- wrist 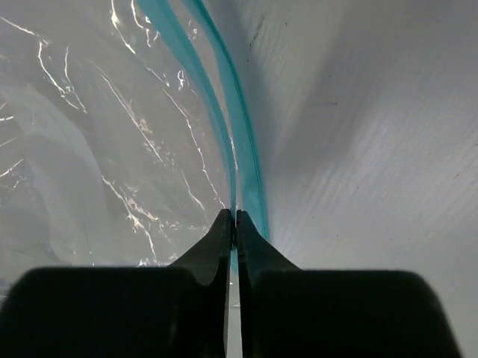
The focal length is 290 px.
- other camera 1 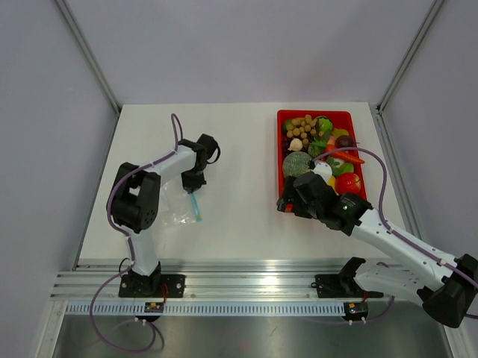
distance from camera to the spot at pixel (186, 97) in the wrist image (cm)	15.0
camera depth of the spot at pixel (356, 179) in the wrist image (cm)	14.9
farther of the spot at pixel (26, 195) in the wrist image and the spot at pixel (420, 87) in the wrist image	spot at pixel (26, 195) in the wrist image
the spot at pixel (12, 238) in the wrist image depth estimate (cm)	24.9
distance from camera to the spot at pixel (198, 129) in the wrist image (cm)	15.7
